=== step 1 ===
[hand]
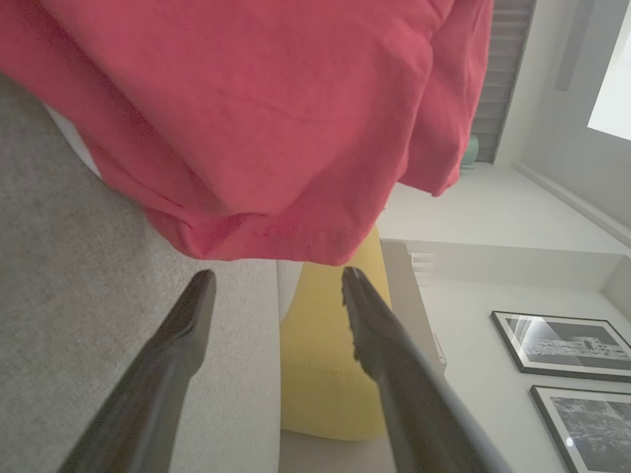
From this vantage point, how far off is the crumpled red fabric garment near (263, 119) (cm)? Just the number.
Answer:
8.6
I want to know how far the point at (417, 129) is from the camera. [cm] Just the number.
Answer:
12.7
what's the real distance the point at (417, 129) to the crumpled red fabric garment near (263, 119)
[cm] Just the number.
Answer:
6.7
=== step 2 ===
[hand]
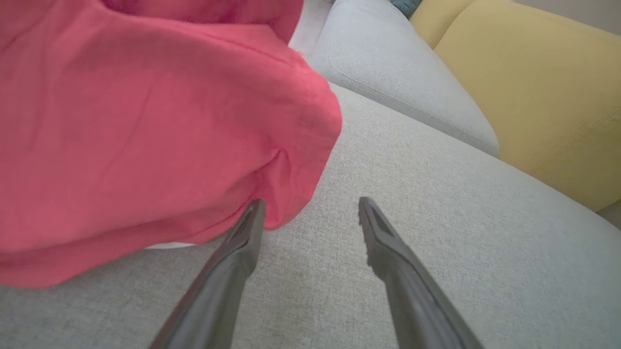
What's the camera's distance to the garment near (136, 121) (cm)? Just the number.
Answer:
8.0
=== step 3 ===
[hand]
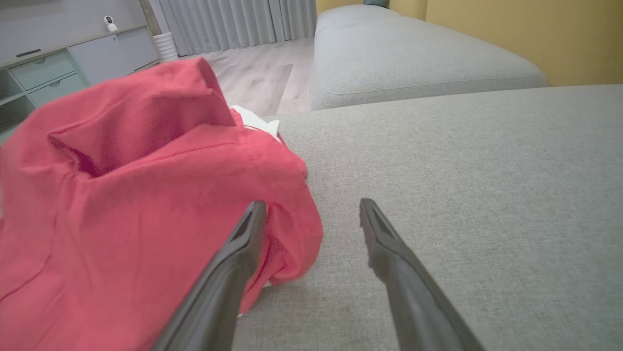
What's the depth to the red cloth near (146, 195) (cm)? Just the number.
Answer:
10.3
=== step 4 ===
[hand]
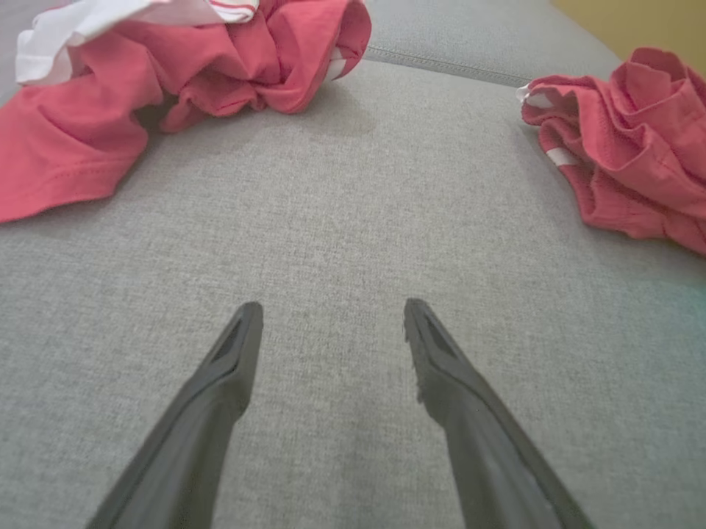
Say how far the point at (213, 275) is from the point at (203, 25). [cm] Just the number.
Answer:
14.5
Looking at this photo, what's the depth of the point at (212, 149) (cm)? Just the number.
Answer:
20.5
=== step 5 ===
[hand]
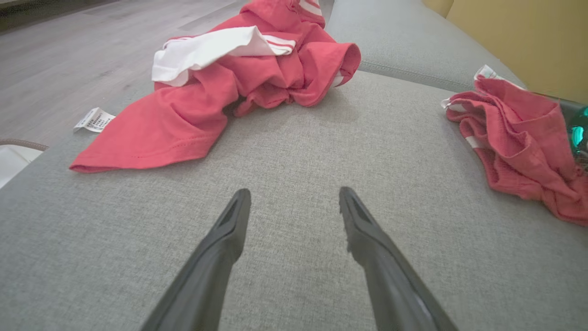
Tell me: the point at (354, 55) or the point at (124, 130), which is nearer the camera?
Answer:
point at (124, 130)
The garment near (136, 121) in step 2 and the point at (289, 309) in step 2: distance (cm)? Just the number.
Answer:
12.4
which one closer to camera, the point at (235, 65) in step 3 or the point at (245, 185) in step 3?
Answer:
point at (245, 185) in step 3
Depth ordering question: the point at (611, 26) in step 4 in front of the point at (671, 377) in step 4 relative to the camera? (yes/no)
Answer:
No.
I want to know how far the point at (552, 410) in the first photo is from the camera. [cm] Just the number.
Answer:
137.7
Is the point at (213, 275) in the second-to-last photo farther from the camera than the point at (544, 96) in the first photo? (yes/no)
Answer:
No.
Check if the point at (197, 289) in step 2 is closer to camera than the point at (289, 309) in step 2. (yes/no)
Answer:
Yes.
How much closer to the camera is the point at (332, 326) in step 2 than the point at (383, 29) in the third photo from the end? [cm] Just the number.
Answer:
78.1
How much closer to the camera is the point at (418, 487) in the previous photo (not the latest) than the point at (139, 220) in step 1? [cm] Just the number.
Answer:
2.2
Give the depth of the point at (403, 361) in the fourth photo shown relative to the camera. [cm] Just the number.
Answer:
14.1
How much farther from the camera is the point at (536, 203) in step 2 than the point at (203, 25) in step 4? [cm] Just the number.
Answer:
14.7
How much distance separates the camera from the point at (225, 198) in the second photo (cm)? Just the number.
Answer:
11.9
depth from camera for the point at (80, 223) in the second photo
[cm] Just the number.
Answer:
8.6
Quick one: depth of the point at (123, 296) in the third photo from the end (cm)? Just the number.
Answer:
10.7
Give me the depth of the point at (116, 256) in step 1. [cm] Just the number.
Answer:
12.7
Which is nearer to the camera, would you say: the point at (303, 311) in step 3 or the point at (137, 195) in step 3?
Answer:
point at (137, 195) in step 3
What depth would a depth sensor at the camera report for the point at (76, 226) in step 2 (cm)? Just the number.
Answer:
8.6
